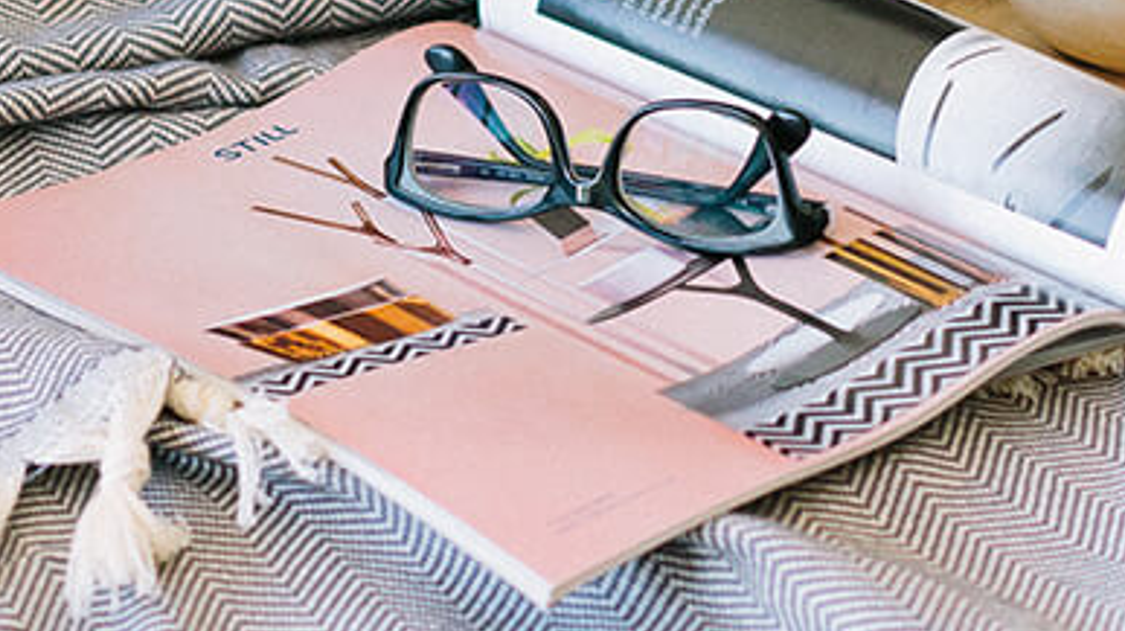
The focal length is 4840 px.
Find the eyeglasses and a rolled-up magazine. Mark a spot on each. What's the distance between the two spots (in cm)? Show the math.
Eyeglasses: pixel (629, 181), depth ≈ 131.2 cm
Rolled-up magazine: pixel (638, 231), depth ≈ 129.7 cm
Offset in the image plane ≈ 1.3 cm
Depth offset = 131.2 − 129.7 = 1.5 cm
Straight-line distance = √(offset in the image plane² + depth offset²) = √(1.3² + 1.5²) = 2.0 cm
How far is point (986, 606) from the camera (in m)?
1.178
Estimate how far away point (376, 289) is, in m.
1.278
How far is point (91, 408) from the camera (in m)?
1.220
